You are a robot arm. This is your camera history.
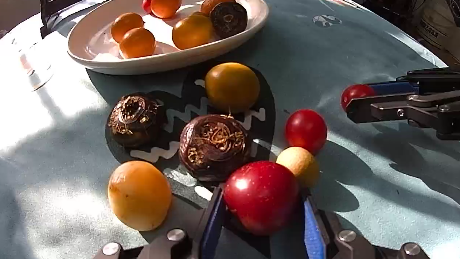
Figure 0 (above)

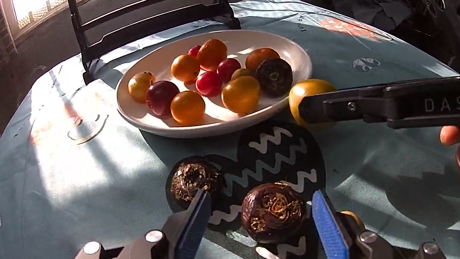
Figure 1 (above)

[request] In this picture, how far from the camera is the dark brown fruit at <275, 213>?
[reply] Roughly 14 cm.
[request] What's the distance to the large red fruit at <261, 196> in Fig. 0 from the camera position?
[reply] Roughly 10 cm.
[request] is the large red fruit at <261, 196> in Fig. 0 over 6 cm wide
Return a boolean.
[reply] False
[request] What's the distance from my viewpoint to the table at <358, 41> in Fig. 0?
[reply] Roughly 28 cm.
